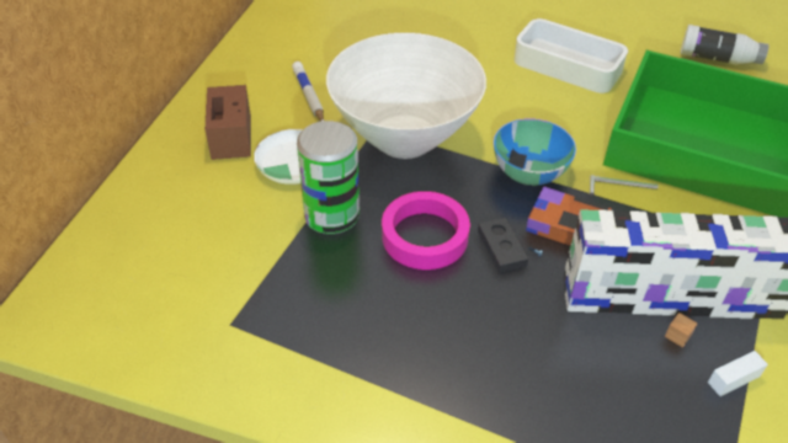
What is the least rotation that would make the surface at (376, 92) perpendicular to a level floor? 35 deg.
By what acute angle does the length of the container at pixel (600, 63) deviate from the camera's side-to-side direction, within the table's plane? 31 deg.
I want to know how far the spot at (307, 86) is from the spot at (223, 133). 16.5 centimetres.
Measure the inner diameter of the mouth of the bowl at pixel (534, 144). 9.7 centimetres.
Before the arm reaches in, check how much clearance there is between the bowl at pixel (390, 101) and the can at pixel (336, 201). 3.4 centimetres.
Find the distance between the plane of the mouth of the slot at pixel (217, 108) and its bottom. 2.8 centimetres.
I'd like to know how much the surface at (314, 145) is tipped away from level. 0 deg.
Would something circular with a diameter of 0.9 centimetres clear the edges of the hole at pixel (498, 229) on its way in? Yes.
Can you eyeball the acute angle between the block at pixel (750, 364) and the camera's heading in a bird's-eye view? 63 deg.
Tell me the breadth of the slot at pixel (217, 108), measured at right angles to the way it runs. 1.5 centimetres.
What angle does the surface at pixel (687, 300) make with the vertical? 0 deg.
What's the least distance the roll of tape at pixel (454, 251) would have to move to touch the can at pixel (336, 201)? 3.2 centimetres.
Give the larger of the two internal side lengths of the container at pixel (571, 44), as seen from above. 13.9 centimetres.
